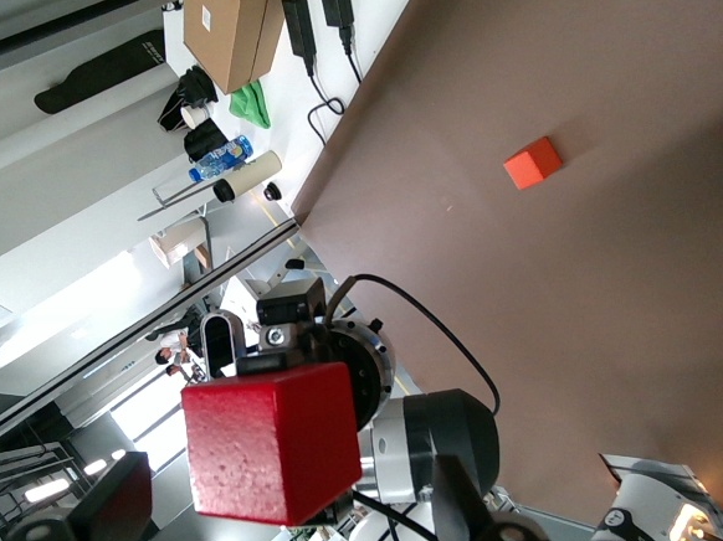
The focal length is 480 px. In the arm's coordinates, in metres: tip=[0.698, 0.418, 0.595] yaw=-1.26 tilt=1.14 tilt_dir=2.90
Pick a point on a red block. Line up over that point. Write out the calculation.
Red block: pixel (271, 436)
Spot straight below the gripper: right of the image
Offset right in the image ~ -0.015 m
Offset up in the image ~ -0.003 m
Image right, in the arm's axes = (cos(yaw), sin(yaw)) = (cos(-1.26), sin(-1.26)) = (0.306, -0.952)
Image up, in the arm's axes = (-sin(yaw), cos(yaw)) = (0.952, 0.306)
Move = offset right * image right + offset up * image up = -0.015 * (0.306, -0.952) + (-0.003) * (0.952, 0.306) = (-0.007, 0.013) m
Target = tip + move = (0.698, 0.418) + (-0.007, 0.013) = (0.691, 0.431) m
Distance to move = sqrt((-0.007)**2 + 0.013**2) = 0.015 m
Lined up before the move (within 0.02 m)? 0.015 < 0.02, so yes
